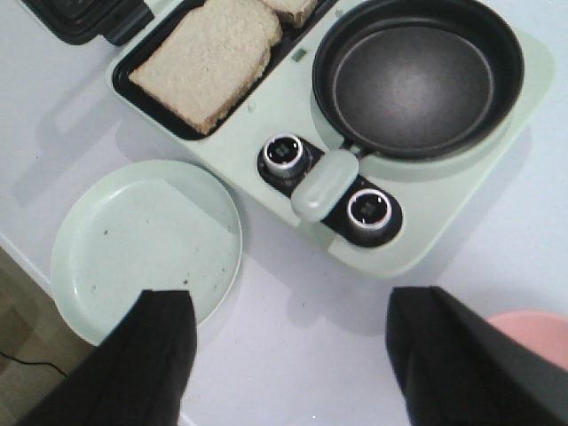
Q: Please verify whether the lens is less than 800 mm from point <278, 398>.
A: Yes
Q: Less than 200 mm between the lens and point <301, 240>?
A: No
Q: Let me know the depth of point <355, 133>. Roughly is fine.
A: 360 mm
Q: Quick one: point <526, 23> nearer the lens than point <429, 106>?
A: No
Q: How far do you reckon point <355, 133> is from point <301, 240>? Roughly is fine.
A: 110 mm
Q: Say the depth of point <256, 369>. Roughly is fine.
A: 370 mm
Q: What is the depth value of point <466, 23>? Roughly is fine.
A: 382 mm
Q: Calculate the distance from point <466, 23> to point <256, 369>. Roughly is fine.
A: 348 mm
